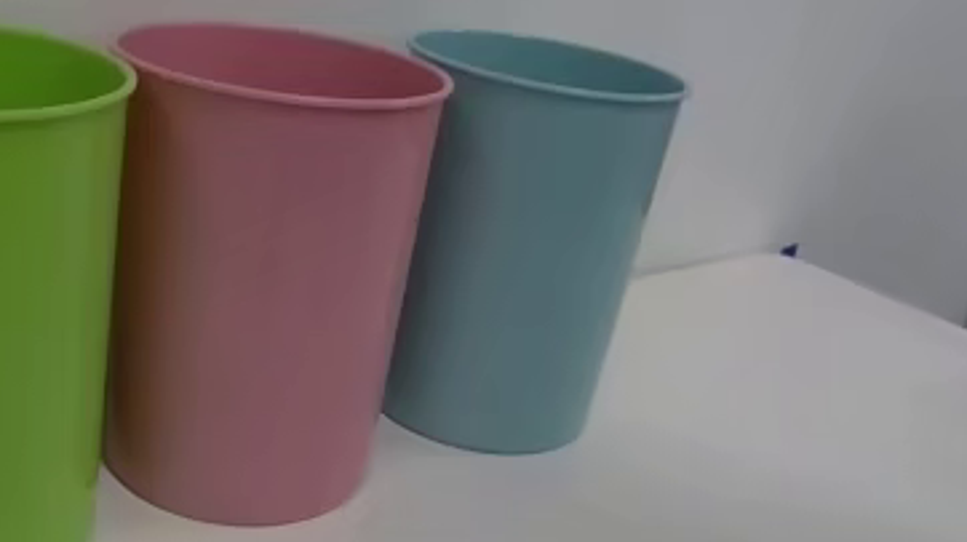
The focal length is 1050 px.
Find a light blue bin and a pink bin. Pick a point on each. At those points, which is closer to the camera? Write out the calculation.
Light blue bin: pixel (540, 188), depth ≈ 56.2 cm
Pink bin: pixel (268, 230), depth ≈ 46.4 cm
Comparison: 46.4 < 56.2
Closer to the camera: pink bin
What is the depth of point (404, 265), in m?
0.526
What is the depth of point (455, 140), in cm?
56.7
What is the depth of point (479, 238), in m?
0.581
